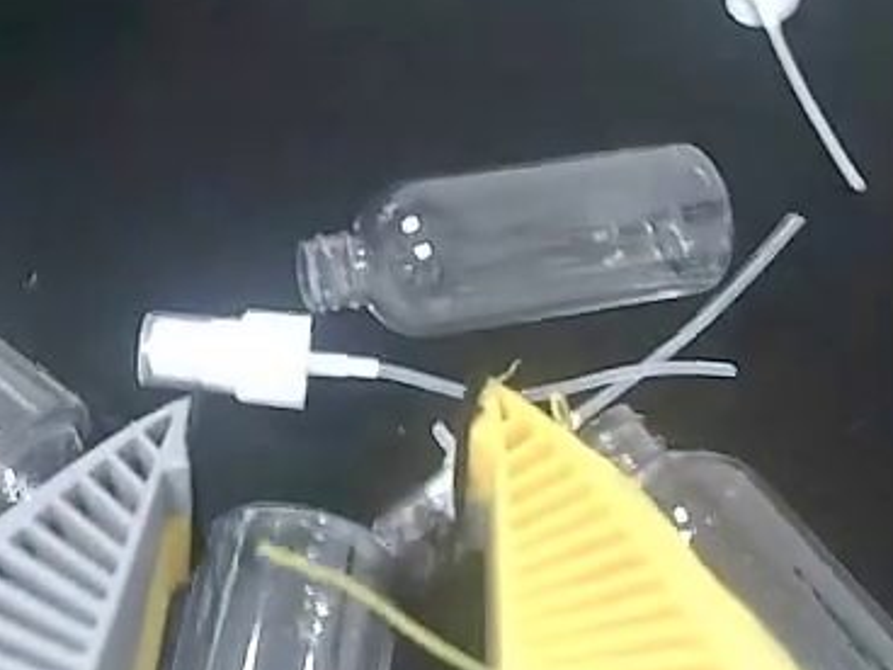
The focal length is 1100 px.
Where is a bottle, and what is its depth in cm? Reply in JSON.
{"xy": [462, 253], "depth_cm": 27.8}
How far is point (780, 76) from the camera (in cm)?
37.9
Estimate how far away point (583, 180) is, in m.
0.290
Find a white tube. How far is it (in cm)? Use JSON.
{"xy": [792, 224], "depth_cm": 33.6}
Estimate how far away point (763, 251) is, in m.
0.327
